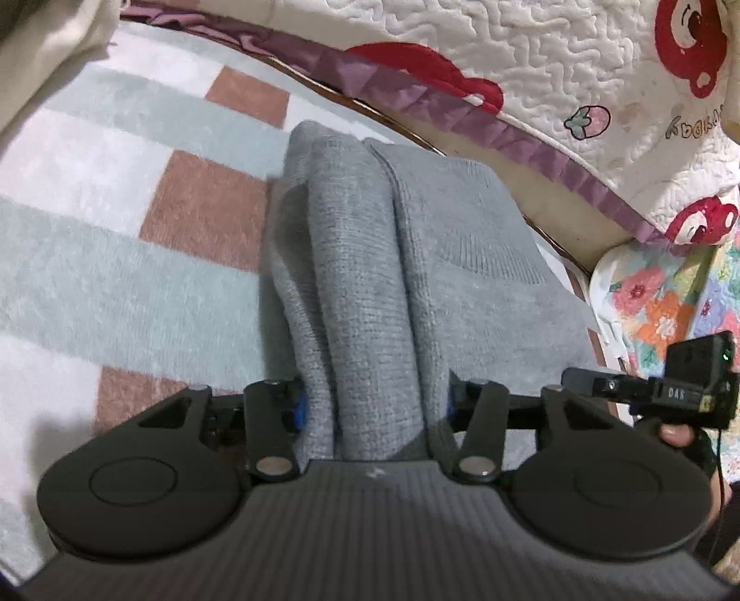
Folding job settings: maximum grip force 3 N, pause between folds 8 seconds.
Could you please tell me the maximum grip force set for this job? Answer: 3 N
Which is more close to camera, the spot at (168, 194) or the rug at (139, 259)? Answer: the rug at (139, 259)
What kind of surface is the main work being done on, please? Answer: A soft, checked fabric cover
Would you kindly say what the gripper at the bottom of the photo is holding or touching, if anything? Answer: The gripper's jaws are around a folded grey knitted garment.
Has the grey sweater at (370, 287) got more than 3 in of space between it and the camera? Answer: yes
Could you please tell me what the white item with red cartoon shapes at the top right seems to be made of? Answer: Quilted fabric
